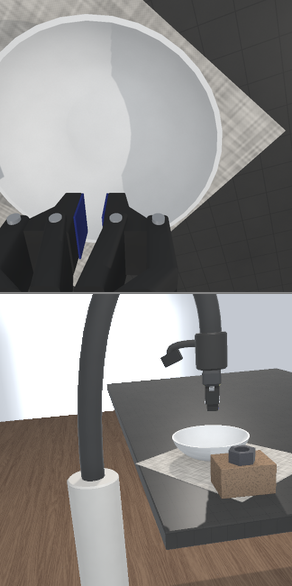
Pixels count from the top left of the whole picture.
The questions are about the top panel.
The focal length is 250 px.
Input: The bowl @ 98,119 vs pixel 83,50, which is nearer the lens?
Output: Going with pixel 83,50.
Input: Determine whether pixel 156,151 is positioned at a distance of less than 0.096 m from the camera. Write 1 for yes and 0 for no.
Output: 0
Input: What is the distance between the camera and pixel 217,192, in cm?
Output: I'd estimate 22.1 cm.
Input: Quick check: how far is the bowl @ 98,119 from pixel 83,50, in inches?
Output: Approximately 2.1 in.
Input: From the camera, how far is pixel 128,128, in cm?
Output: Looks like 19.1 cm.
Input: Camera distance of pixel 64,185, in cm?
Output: Close to 19.9 cm.
